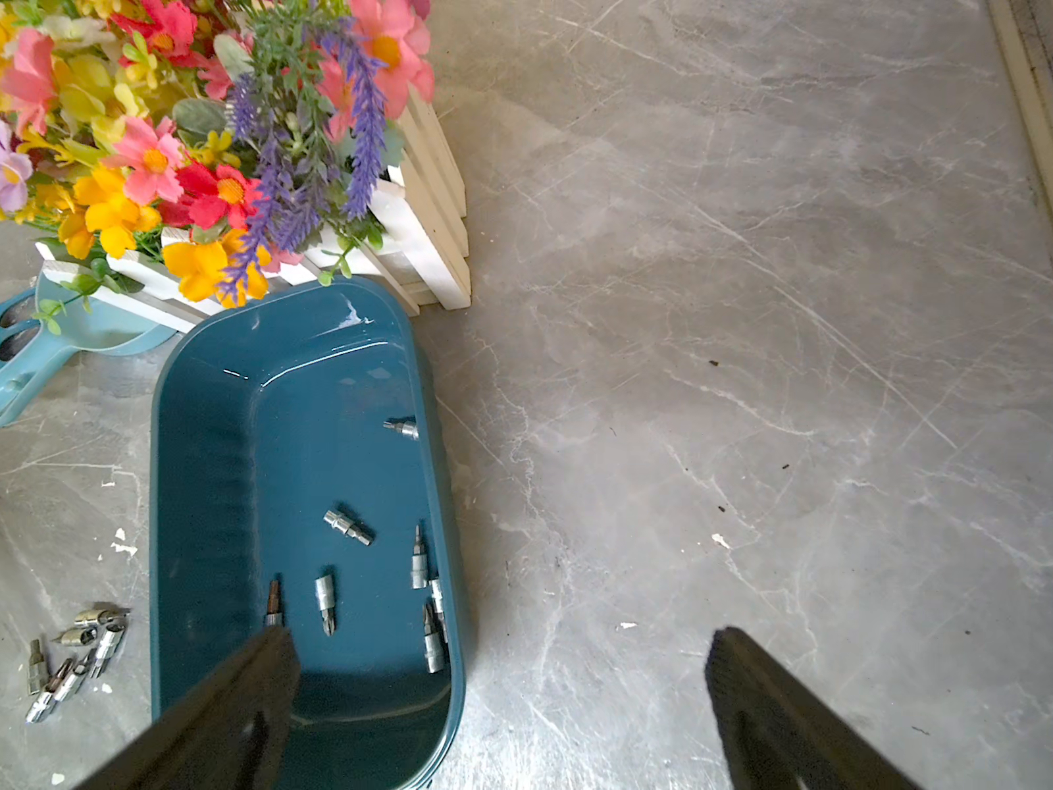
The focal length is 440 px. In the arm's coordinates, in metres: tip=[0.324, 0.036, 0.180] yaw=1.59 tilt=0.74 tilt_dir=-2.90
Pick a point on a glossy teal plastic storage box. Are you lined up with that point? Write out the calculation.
Glossy teal plastic storage box: at (284, 382)
Going straight down, the gripper lands at: (556, 568)
Offset right in the image ≈ -0.192 m
Offset up in the image ≈ 0.114 m
Image right, in the arm's axes = (cos(yaw), sin(yaw)) = (cos(1.59), sin(1.59)) = (-0.019, 1.000)
Image up, in the arm's axes = (-sin(yaw), cos(yaw)) = (-1.000, -0.019)
Move = offset right × image right + offset up × image up = -0.192 × (-0.019, 1.000) + 0.114 × (-1.000, -0.019) = (-0.110, -0.194) m
Goal = tip + move = (0.324, 0.036) + (-0.110, -0.194) = (0.214, -0.158) m
Distance to move = √((-0.110)² + (-0.194)²) = 0.223 m
Lined up (within 0.02 m)? 0.223 ≥ 0.02, so no
